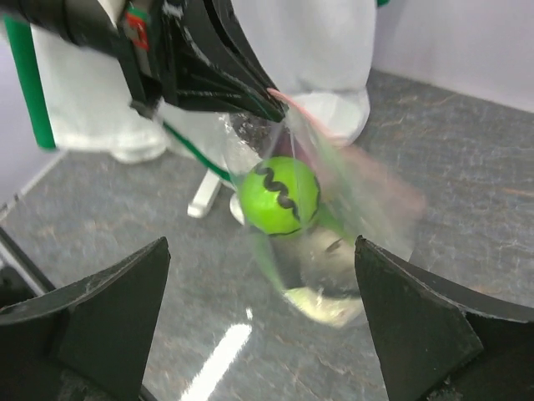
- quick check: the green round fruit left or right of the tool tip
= right
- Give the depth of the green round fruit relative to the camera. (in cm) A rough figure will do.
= 30
